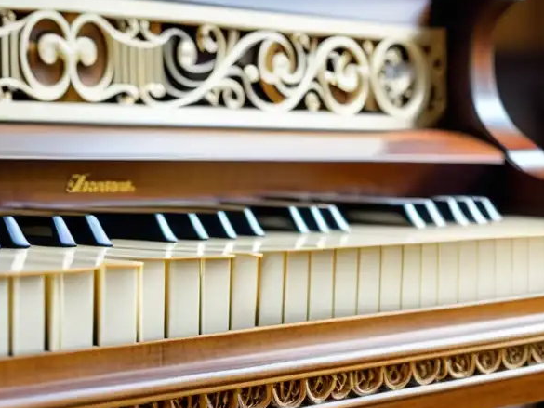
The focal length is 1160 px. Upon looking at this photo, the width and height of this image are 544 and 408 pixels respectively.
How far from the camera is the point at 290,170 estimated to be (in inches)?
69.7

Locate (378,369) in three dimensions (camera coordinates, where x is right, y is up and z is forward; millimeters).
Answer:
(122, -189, 1339)

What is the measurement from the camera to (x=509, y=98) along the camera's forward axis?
4.82 m

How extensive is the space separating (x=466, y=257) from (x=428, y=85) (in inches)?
25.0

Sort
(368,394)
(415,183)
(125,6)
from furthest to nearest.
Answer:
(415,183) → (125,6) → (368,394)

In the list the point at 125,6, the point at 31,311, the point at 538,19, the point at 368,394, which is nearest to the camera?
the point at 31,311

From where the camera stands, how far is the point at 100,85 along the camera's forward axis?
5.20 ft

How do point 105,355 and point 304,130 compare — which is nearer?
point 105,355

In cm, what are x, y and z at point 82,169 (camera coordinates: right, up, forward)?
(-25, 5, 151)

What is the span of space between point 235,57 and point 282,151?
16cm

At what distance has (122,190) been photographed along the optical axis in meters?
1.56

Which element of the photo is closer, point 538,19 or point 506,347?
point 506,347

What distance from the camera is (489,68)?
211 cm

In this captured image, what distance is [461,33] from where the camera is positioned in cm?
208

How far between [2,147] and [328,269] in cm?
43

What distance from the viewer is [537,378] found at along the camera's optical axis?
5.12ft

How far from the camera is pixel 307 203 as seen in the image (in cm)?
165

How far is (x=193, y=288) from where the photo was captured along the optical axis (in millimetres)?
1168

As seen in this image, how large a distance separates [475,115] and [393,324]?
29.8 inches

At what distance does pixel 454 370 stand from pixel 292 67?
0.63 metres

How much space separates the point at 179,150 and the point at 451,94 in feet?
2.20

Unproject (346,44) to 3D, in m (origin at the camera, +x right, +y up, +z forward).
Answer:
(0.12, 0.26, 1.92)

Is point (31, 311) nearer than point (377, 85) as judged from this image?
Yes
